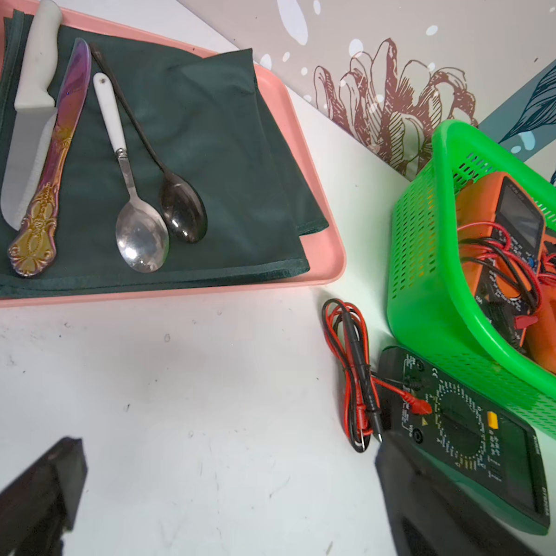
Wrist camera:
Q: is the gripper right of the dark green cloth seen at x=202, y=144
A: yes
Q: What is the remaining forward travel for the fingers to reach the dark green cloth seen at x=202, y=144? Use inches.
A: about 9.7 inches
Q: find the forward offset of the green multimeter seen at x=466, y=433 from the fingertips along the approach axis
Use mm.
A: about 110 millimeters
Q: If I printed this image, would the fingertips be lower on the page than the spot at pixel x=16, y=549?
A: no
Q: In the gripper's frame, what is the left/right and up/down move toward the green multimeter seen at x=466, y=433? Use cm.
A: right: 19.3 centimeters / down: 13.9 centimeters
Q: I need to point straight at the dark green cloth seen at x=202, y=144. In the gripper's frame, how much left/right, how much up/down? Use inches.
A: left: 1.1 inches / up: 2.2 inches
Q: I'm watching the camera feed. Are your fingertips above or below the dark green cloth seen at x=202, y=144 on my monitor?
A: below
